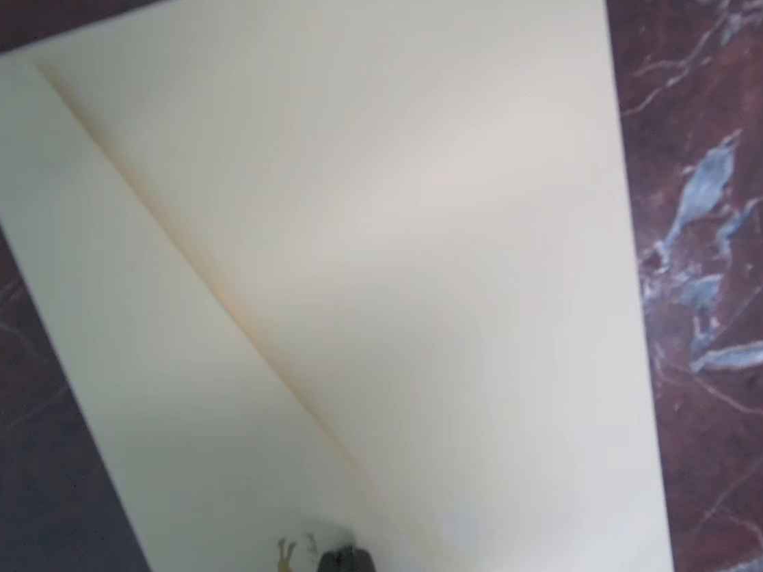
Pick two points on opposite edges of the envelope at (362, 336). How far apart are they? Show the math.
True size ~ 11.2 cm
Edges: (65, 372), (640, 303)
Size in pixels = sqrt((640 - 65)**2 + (372 - 303)**2) = 579 px
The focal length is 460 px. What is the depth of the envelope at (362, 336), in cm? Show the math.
Depth = focal length * true size / size in pixels = 460 * 11.2 / 579 = 8.9 cm
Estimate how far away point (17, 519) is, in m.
0.10
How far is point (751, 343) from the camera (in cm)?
9.2
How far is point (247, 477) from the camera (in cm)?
9.6
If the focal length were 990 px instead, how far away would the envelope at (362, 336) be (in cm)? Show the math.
Depth = focal length * true size / size in pixels = 990 * 11.2 / 579 = 19.2 cm
